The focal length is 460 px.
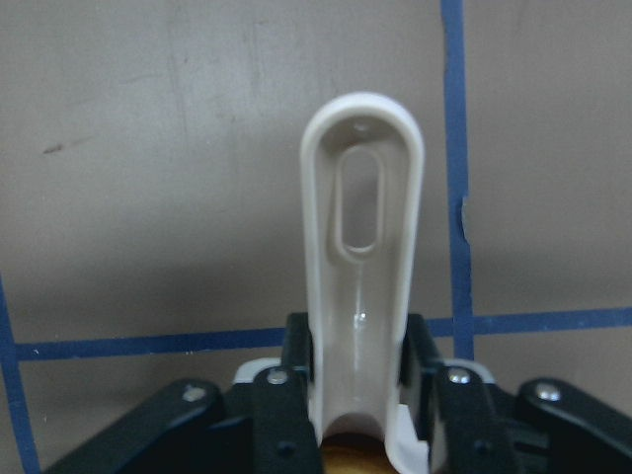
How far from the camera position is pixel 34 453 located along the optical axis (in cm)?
24.9

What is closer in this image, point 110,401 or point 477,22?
point 477,22

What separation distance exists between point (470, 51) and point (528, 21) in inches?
1.14

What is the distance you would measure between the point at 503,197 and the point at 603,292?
6.8 cm

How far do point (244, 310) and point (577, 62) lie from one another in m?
0.198

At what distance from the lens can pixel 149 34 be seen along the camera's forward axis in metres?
0.217

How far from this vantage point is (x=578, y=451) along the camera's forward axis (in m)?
0.094

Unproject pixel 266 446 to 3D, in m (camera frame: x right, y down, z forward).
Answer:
(-0.010, 0.038, 0.081)

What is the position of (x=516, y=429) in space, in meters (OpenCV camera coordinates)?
(0.044, 0.043, 0.102)

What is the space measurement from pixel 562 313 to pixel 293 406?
179 mm

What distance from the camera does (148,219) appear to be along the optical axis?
230mm

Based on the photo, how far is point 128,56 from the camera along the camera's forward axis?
0.719 ft

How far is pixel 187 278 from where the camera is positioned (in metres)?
0.233

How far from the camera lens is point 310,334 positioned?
14.0 centimetres

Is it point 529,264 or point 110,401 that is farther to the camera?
point 110,401

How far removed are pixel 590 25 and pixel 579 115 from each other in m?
0.040

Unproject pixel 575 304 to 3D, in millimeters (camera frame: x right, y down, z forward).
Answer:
(124, 34, 223)

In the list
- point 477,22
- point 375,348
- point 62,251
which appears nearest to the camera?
point 375,348

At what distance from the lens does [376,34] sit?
0.212 m

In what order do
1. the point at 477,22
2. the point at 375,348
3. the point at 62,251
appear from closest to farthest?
the point at 375,348 < the point at 477,22 < the point at 62,251

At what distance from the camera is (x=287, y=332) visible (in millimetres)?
137

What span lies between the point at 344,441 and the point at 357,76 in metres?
0.158
